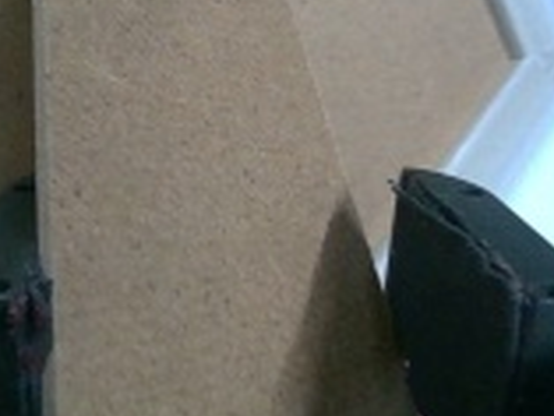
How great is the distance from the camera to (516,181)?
23.2 cm

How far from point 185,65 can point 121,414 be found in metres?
0.047

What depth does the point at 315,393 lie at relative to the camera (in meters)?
0.088

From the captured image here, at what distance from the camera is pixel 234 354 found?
8.4cm

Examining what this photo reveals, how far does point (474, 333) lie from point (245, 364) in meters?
0.024

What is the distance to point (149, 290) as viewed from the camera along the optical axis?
0.083 m

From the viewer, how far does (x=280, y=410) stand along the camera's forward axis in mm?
84

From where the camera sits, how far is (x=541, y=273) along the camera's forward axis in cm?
8.1

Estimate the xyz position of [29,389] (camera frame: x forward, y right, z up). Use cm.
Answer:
(7.3, -2.4, -1.8)

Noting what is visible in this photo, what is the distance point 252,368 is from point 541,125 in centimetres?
18.5

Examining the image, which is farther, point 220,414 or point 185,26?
point 185,26

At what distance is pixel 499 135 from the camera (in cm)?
23.8

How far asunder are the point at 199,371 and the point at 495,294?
0.031 metres

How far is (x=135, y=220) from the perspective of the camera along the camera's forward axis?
86 millimetres

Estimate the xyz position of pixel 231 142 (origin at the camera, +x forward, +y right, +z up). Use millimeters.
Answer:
(98, -6, 8)

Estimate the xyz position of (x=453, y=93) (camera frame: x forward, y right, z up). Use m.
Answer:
(0.232, 0.050, 0.033)

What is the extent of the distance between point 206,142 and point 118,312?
26 mm

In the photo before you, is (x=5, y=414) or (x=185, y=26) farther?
(x=185, y=26)

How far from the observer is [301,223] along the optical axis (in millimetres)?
98
